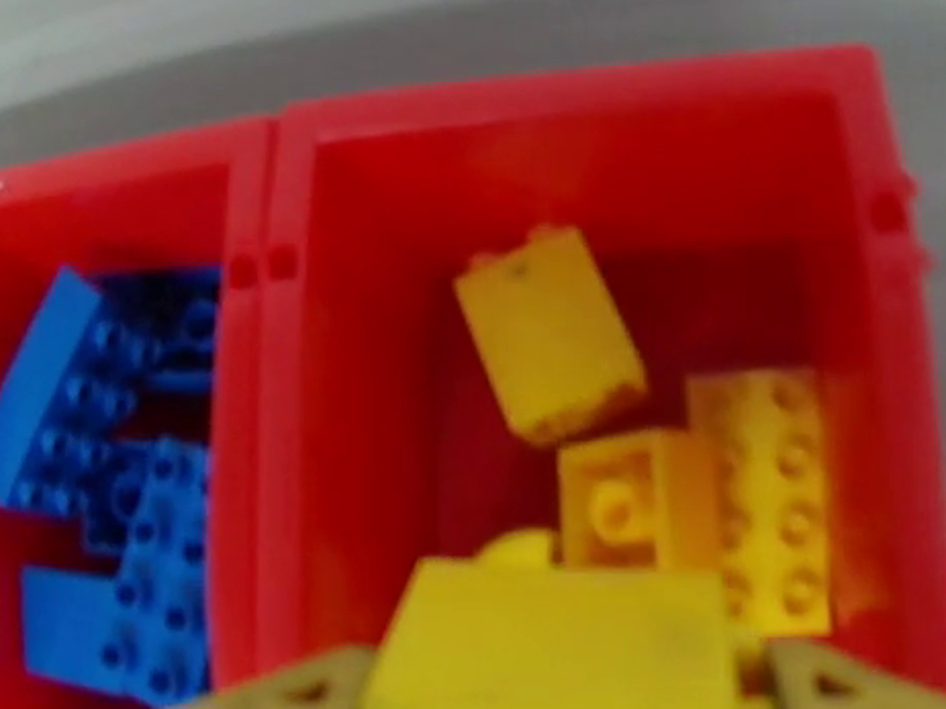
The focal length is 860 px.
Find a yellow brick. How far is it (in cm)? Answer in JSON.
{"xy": [636, 491], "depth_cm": 17.9}
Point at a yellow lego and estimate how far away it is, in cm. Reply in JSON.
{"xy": [562, 362], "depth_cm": 18.5}
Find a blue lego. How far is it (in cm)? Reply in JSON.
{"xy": [74, 374], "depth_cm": 18.4}
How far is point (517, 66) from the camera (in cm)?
25.3
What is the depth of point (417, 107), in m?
0.162
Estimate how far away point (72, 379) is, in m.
0.183
